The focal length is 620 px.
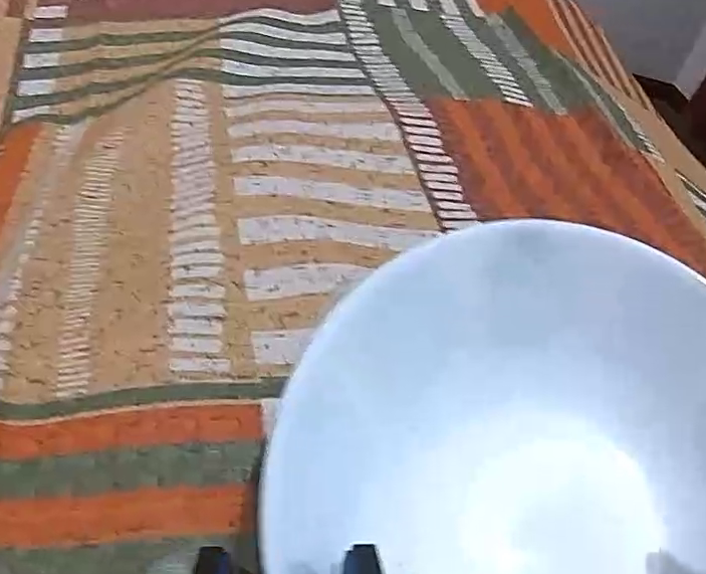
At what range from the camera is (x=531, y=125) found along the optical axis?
0.311 m

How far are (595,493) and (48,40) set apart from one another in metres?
0.365

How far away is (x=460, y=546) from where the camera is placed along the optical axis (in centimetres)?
14.0

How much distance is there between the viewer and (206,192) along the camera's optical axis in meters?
0.222

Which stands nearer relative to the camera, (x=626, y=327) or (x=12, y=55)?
(x=626, y=327)

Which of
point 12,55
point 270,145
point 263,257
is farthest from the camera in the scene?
point 12,55

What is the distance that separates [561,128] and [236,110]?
0.559 feet

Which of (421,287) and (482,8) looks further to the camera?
(482,8)

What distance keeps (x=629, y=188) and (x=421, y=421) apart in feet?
0.669

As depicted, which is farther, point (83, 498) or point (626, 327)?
point (626, 327)

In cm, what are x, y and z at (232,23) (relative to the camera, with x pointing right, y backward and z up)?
(-6.8, -34.6, 16.2)

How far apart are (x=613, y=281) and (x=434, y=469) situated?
2.71 inches

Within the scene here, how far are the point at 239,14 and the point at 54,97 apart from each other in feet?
0.408

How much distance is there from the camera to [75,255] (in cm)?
19.3

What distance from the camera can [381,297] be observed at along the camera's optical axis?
0.136 m

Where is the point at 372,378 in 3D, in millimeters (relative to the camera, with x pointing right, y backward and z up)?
(4, -136, -20)

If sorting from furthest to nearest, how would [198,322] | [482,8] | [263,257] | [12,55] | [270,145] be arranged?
1. [482,8]
2. [12,55]
3. [270,145]
4. [263,257]
5. [198,322]

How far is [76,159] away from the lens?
243mm

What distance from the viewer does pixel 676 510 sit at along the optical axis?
0.486 ft

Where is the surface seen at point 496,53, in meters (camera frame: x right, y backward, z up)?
(0.092, -0.369, 0.151)

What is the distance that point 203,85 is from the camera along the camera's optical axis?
0.289 m

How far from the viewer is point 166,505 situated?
136 mm

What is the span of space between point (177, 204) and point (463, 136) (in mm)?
141
